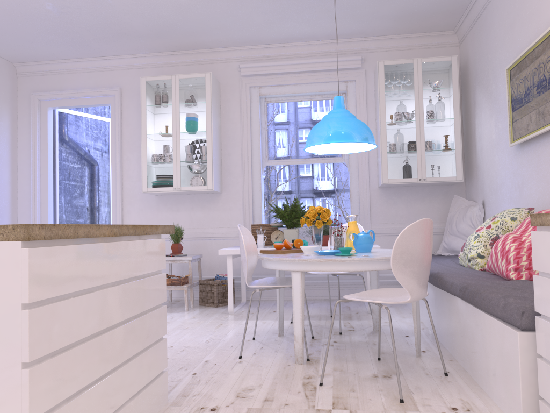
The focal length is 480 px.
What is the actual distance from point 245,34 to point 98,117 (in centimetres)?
273

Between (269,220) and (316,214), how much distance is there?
5413 mm

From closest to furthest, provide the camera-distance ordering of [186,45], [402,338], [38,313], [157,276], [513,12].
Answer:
1. [38,313]
2. [157,276]
3. [402,338]
4. [513,12]
5. [186,45]

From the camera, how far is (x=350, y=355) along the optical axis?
2.99 metres

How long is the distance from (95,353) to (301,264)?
1.45 m

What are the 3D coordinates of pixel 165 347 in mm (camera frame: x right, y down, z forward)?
(-518, 666, 2258)

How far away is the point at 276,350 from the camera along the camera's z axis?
3170 mm

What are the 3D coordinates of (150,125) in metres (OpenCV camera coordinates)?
(-1.39, -0.90, 5.32)

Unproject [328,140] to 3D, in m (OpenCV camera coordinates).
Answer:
(0.39, -0.48, 3.45)

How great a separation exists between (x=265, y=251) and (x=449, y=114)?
270cm

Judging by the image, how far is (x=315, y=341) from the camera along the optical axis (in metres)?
3.39

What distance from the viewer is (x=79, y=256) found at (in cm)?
152

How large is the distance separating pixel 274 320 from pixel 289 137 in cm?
234

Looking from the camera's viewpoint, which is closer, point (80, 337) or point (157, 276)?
point (80, 337)

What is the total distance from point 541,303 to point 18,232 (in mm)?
1746

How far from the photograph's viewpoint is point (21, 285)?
1273mm

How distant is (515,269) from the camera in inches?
101

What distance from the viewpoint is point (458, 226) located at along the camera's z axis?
4.82 m

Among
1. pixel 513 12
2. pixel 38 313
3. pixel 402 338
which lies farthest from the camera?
pixel 513 12

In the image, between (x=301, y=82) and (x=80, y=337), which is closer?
(x=80, y=337)

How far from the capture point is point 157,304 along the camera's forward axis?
7.13 feet

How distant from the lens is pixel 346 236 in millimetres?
3461

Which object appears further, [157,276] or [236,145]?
[236,145]
